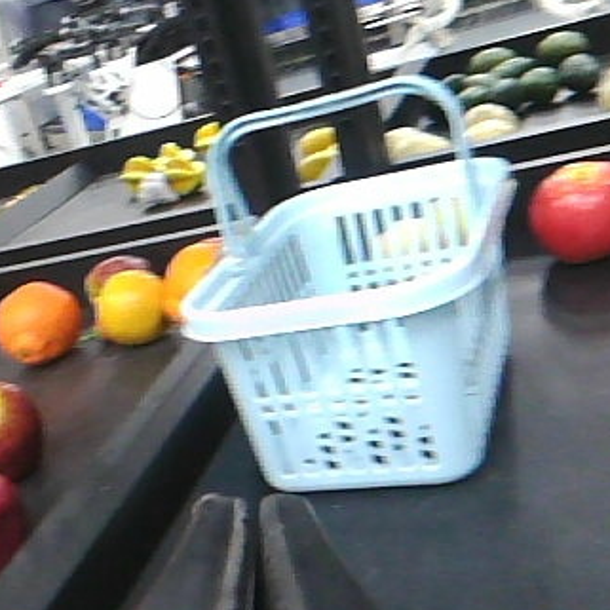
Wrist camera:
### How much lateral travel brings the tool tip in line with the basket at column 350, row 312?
Probably 0.063 m right.

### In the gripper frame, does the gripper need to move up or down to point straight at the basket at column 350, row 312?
The gripper should go down.

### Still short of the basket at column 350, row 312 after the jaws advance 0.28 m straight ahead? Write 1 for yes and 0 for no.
1

